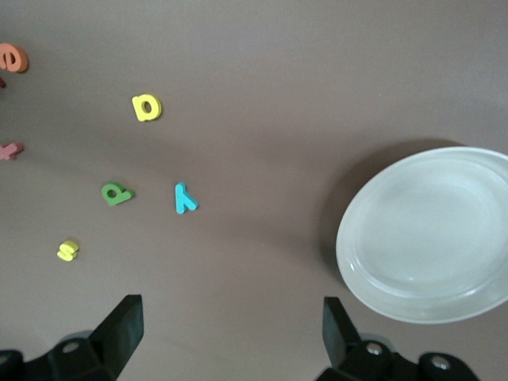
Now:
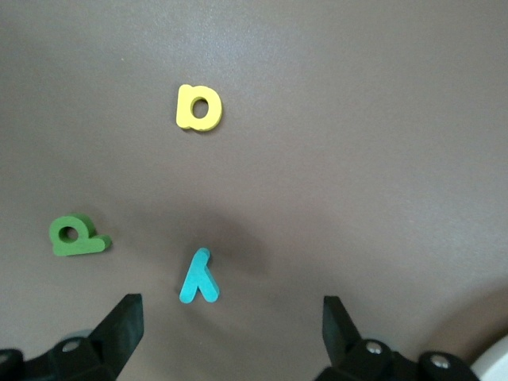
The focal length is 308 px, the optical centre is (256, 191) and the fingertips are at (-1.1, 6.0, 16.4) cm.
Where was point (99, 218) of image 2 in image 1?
[123, 181]
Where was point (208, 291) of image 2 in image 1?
[190, 204]
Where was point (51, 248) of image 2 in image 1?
[106, 202]
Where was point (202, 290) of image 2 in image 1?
[187, 204]
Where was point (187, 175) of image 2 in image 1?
[156, 145]
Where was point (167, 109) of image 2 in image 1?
[131, 113]
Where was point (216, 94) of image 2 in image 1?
[152, 97]
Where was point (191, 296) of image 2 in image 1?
[182, 209]
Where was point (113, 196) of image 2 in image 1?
[125, 167]
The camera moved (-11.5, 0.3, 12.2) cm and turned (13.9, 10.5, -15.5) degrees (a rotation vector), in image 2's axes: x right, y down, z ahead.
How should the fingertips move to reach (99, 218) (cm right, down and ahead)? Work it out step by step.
In image 1: (123, 181)
Lens distortion: small
With the camera's turn undone = (123, 181) rotated by (-13.9, -10.5, 15.5) degrees = (47, 211)
Parallax in x = 47 − 99 = -52 px
Pixels from centre = 47 − 256 = -209 px
Depth = (focal length × move right − pixels from centre × move ahead) ÷ parallax = (308 × (-11.5) − (-209) × 12.2) ÷ (-52) = (-3542 − (-2549.8)) ÷ (-52) = -992.2 ÷ (-52) = 19.1 cm
Right of the camera = (x − centre x) × depth ÷ focal length = (99 − 256) × 19.1 ÷ 308 = -9.7 cm
Down from the camera = (y − centre y) × depth ÷ focal length = (218 − 191) × 19.1 ÷ 308 = 1.7 cm
Offset = (right, down, depth) − fingertips = (-9.7, 1.7, 19.1) − (-1.1, 6.0, 16.4) = (-8.6, -4.3, 2.7) cm
Would closing now pinch that exact spot? no
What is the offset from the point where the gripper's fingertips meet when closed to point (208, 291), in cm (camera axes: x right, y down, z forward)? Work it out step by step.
In image 1: (190, 204)
Lens distortion: small
With the camera's turn undone = (190, 204) rotated by (-13.9, -10.5, 15.5) degrees = (113, 255)
Parallax in x = 113 − 208 = -95 px
Pixels from centre = 113 − 256 = -143 px
Depth = (focal length × move right − pixels from centre × move ahead) ÷ parallax = (308 × (-11.5) − (-143) × 12.2) ÷ (-95) = (-3542 − (-1744.6)) ÷ (-95) = -1797.4 ÷ (-95) = 18.9 cm
Right of the camera = (x − centre x) × depth ÷ focal length = (208 − 256) × 18.9 ÷ 308 = -2.9 cm
Down from the camera = (y − centre y) × depth ÷ focal length = (291 − 191) × 18.9 ÷ 308 = 6.1 cm
Offset = (right, down, depth) − fingertips = (-2.9, 6.1, 18.9) − (-1.1, 6.0, 16.4) = (-1.8, 0.1, 2.5) cm
Would closing now pinch that exact spot? no
